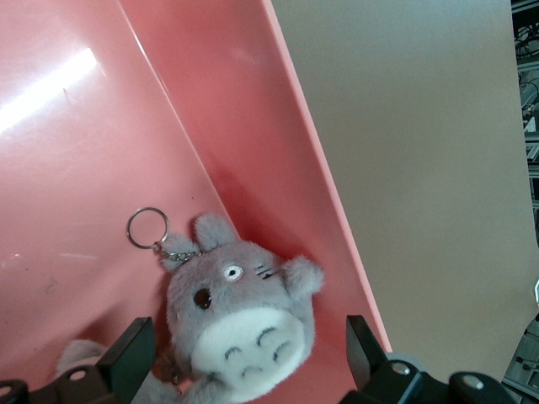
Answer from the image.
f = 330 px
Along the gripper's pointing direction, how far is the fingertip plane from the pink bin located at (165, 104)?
36 millimeters.
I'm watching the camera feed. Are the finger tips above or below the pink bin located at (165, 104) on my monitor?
Below.
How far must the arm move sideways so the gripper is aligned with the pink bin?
Left: 50 millimeters.
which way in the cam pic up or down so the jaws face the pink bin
Up.
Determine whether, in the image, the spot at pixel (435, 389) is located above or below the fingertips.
Below.
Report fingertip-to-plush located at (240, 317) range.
5 millimeters.
